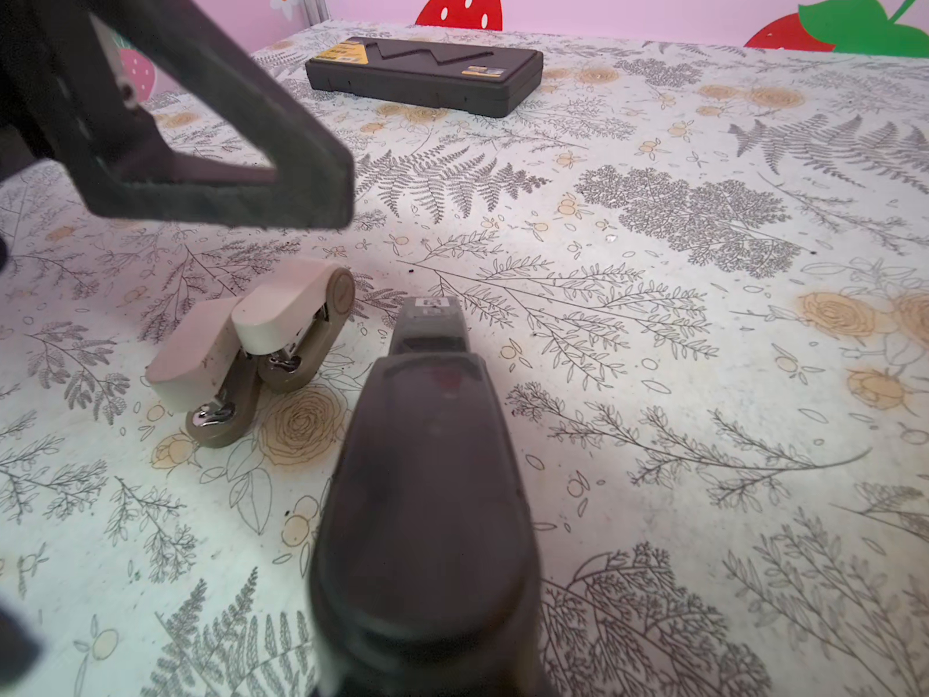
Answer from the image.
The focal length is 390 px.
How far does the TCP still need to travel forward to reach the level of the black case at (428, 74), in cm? 36.9 cm
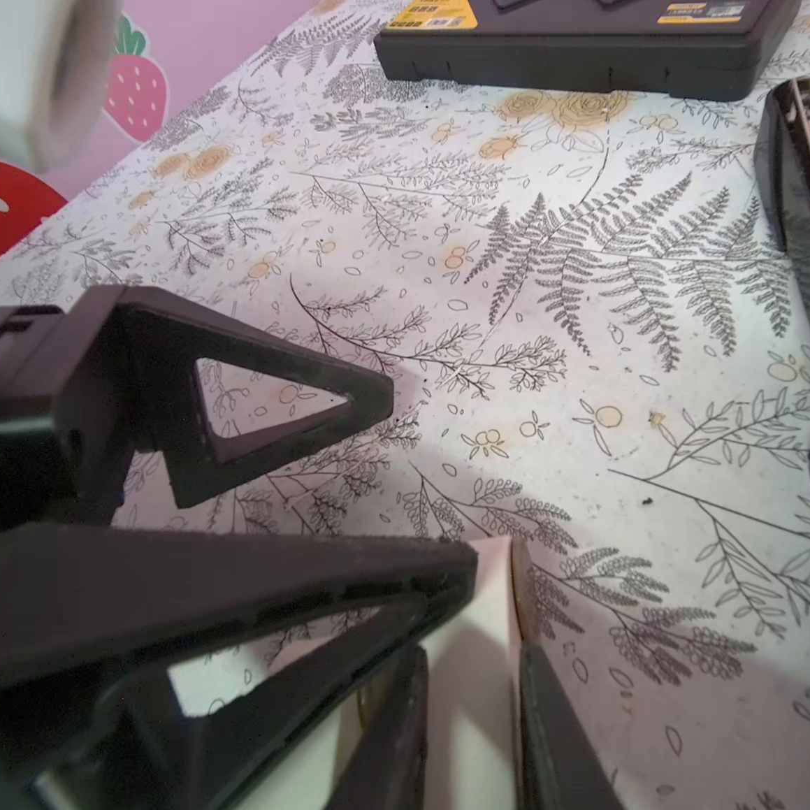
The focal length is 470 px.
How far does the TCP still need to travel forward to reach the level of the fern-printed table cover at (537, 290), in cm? 13.7 cm
